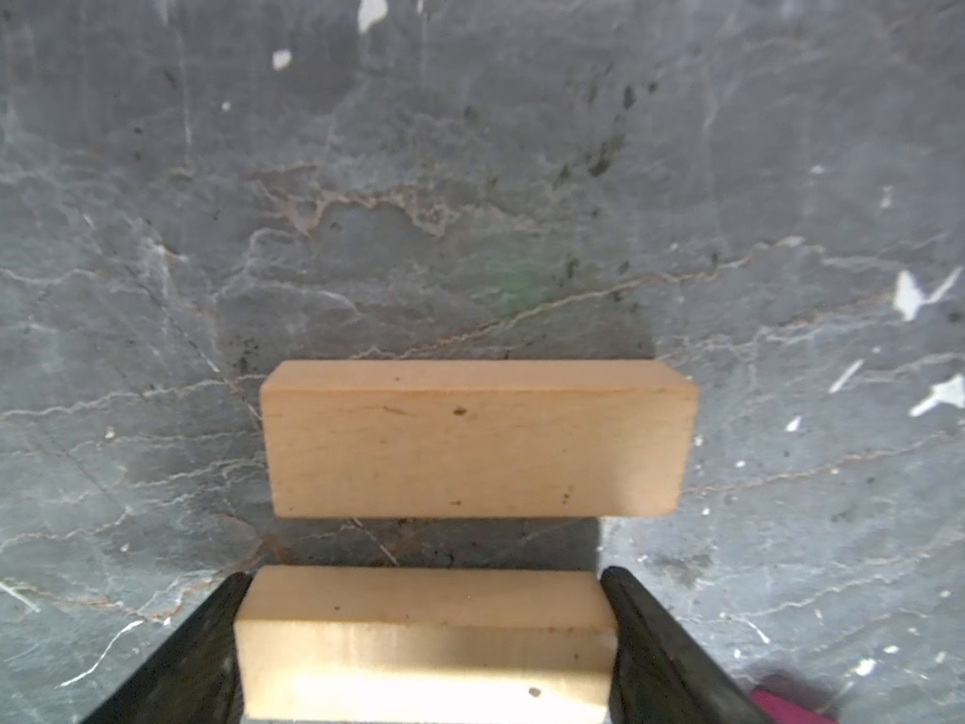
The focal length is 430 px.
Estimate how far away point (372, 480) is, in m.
0.077
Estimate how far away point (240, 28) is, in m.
0.069
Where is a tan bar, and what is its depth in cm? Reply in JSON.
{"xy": [424, 683], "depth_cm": 8.0}
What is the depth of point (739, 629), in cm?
10.7
